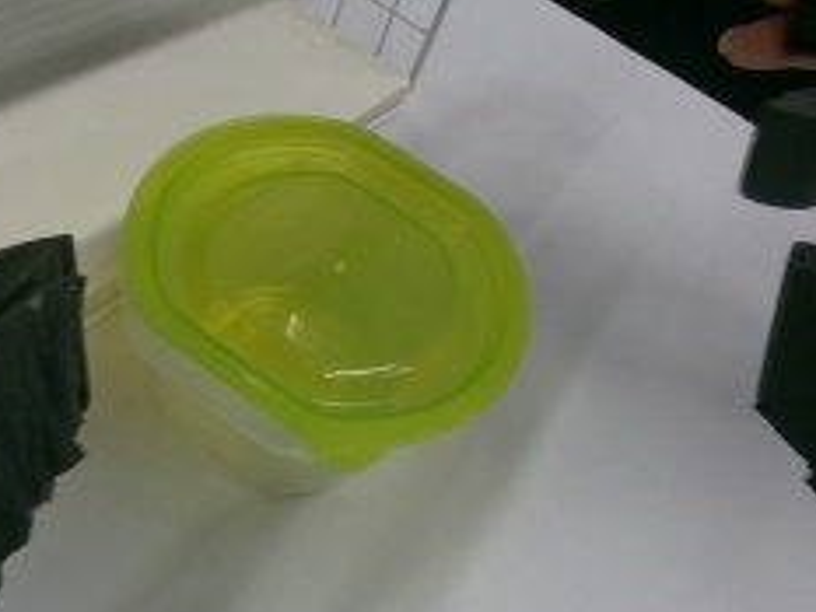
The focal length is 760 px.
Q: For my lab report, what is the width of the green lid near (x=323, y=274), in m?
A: 0.10 m
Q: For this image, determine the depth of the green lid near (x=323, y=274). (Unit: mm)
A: 200 mm
